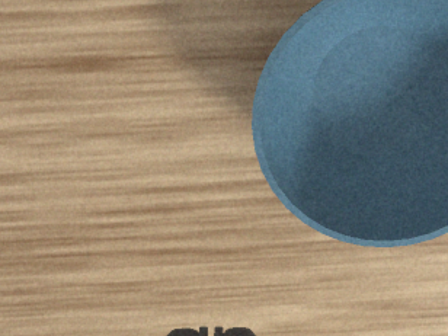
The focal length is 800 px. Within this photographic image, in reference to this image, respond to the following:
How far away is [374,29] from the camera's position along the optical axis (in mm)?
327

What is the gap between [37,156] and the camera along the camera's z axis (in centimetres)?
36.0

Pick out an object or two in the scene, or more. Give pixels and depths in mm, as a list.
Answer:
- bowl [391,112]: 341 mm

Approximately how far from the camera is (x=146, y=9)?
333mm

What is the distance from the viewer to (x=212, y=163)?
14.09 inches

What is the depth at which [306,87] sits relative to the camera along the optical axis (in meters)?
0.335

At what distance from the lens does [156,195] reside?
1.198 ft

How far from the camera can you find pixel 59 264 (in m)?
0.381
